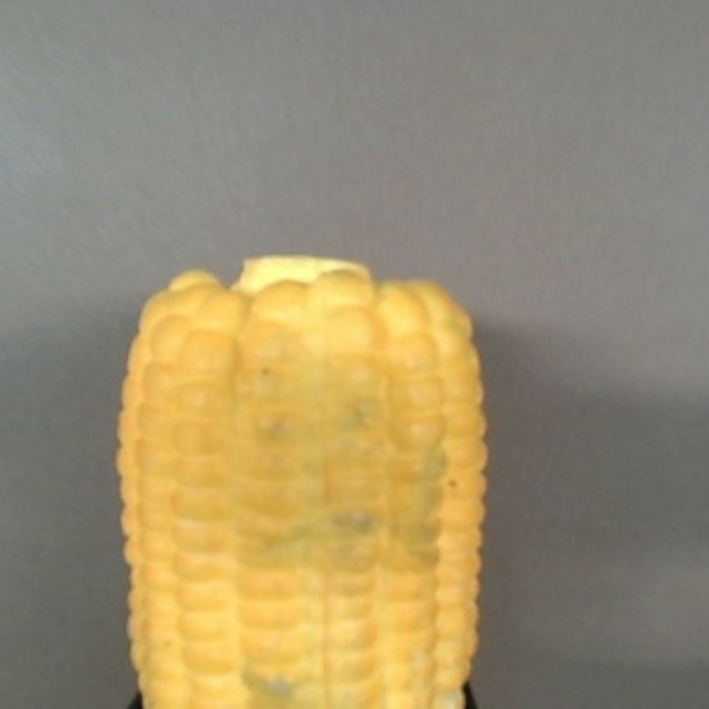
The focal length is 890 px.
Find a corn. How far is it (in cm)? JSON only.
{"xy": [306, 453], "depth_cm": 10.9}
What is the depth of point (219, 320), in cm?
11.3
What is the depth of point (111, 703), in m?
0.183
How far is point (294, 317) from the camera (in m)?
0.110
